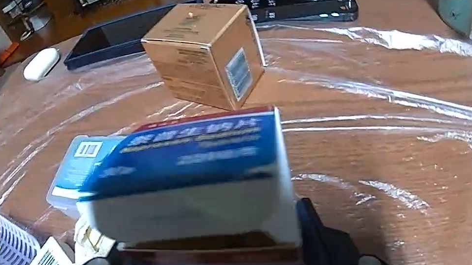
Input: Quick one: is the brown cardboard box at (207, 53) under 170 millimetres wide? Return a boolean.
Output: True
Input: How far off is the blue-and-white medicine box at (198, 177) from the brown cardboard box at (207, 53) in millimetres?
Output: 102 millimetres
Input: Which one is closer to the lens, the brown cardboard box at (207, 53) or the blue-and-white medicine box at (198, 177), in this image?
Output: The blue-and-white medicine box
